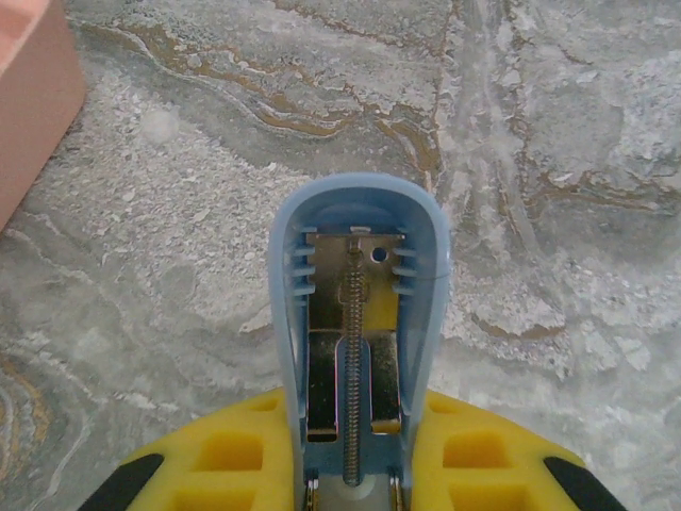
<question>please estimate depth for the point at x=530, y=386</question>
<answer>roughly 15.0 centimetres</answer>
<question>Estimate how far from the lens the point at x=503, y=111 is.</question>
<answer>roughly 17.8 centimetres</answer>
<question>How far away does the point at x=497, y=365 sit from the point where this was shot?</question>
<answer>roughly 14.9 centimetres</answer>
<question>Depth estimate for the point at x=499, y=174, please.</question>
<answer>roughly 16.9 centimetres</answer>
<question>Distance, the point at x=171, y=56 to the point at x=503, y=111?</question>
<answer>roughly 13.4 centimetres</answer>
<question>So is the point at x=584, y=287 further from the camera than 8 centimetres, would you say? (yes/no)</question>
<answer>yes</answer>
